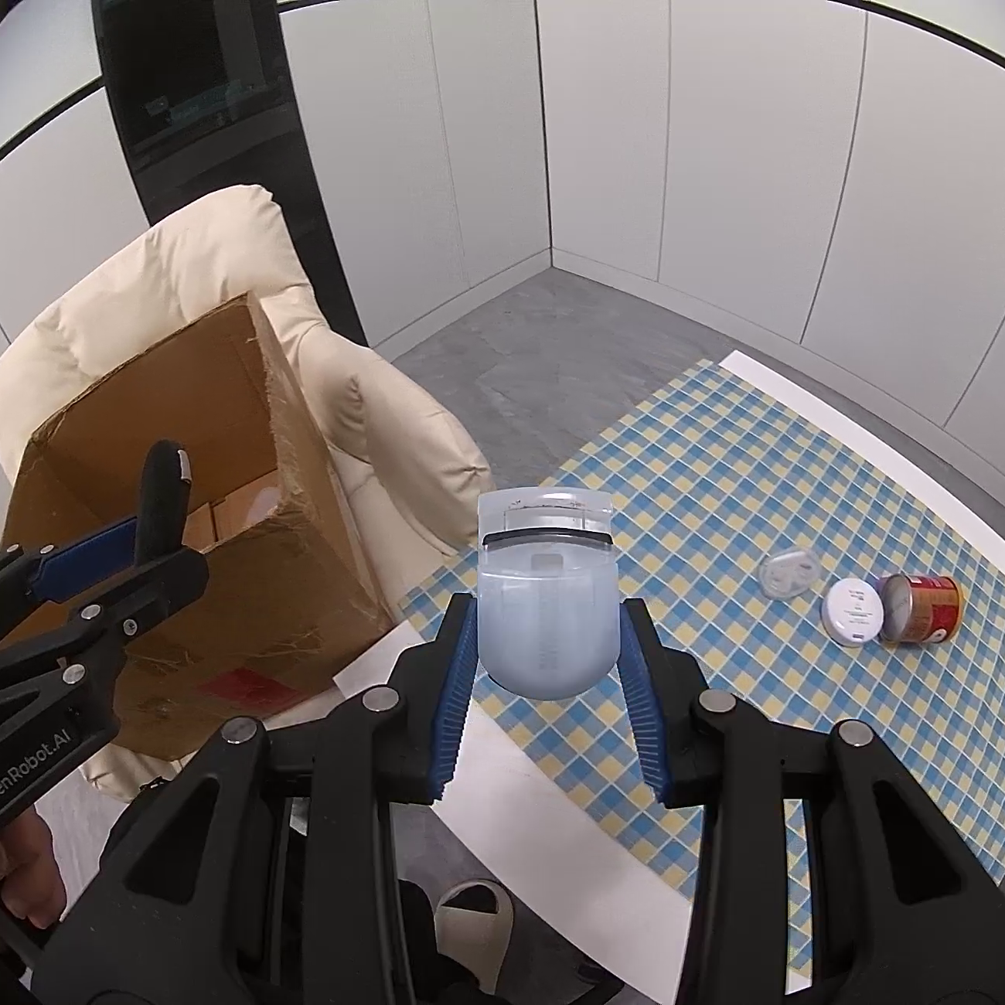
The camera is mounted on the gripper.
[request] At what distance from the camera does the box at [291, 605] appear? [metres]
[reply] 0.255 metres
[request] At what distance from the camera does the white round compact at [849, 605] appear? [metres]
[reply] 0.312 metres
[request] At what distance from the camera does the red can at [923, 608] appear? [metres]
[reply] 0.266 metres
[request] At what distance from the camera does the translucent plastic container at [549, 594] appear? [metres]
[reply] 0.115 metres
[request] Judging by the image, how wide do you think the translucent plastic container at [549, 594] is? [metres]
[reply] 0.036 metres
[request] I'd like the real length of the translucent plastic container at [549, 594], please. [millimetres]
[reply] 56 millimetres
